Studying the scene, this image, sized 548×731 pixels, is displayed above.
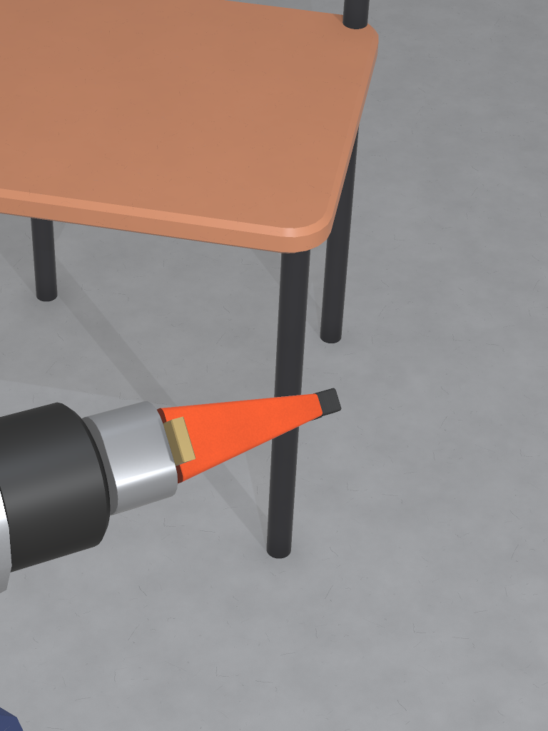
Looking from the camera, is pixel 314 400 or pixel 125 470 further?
pixel 314 400

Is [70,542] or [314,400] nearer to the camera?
[70,542]

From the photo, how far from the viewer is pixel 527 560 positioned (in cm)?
191.2

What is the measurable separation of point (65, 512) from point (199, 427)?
0.072 m

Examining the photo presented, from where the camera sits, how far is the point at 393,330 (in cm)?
220.6

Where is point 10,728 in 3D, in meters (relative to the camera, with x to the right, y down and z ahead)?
(-0.078, 0.107, 0.500)

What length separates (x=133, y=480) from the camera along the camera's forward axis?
686mm

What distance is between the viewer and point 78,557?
189.0 centimetres

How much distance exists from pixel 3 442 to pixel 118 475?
48 mm

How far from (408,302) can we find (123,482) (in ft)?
5.220

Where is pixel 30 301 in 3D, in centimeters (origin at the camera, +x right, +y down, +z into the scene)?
(-32.0, -8.4, 222.3)

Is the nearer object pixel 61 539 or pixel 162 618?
pixel 61 539

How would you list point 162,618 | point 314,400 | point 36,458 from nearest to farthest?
point 36,458 → point 314,400 → point 162,618

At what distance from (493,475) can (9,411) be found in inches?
23.26

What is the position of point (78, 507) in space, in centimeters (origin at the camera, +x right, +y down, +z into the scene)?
(-7.9, 5.7, 68.1)

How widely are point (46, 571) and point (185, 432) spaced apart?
47.97 inches

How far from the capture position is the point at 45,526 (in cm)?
67.5

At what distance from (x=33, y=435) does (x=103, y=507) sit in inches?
1.61

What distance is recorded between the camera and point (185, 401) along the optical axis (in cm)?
208.9

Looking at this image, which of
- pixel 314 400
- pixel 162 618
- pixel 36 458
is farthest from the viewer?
pixel 162 618

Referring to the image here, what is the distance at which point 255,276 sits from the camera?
2.280 m

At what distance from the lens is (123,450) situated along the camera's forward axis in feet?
2.250

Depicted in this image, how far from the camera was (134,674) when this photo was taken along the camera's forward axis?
1770mm
